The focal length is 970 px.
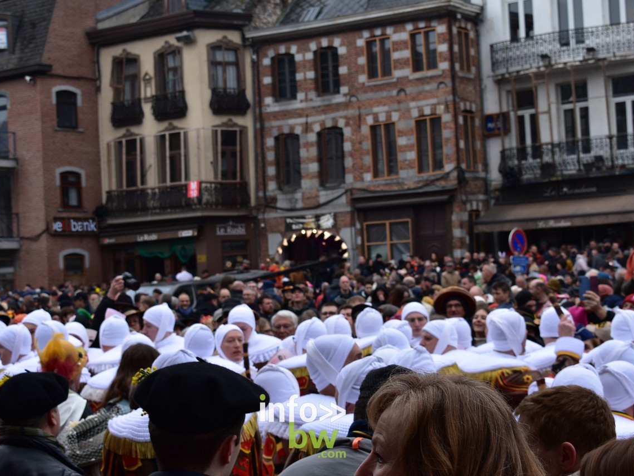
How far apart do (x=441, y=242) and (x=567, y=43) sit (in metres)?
7.50

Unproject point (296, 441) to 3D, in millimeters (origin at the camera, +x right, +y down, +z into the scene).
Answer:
(-112, 1106, 5268)

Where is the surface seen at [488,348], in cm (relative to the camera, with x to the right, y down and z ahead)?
(154, 99, 876)

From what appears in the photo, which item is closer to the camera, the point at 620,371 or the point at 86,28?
the point at 620,371

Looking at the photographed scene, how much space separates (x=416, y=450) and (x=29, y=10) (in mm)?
36892

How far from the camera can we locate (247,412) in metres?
3.50

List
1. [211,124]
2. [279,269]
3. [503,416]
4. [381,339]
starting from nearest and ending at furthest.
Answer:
[503,416]
[381,339]
[279,269]
[211,124]

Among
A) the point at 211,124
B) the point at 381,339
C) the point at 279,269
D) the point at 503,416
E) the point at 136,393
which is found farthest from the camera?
the point at 211,124

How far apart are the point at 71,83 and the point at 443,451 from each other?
3548 cm

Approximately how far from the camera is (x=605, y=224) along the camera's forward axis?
99.4 feet

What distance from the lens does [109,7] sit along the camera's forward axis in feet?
122

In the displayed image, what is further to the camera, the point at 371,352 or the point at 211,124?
the point at 211,124

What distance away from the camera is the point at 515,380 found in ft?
25.1

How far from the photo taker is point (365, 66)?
3262 centimetres

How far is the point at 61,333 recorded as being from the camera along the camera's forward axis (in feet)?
24.4

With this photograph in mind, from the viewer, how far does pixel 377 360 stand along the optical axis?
546 cm

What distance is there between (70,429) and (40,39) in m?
32.1

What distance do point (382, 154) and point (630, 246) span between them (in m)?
8.65

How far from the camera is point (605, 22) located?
30.7 m

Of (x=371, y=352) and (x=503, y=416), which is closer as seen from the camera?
(x=503, y=416)

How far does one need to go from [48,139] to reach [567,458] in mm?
33403

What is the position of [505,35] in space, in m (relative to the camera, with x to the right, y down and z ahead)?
(6.28, -6.73, 32.35)

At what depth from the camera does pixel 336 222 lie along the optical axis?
33138 millimetres
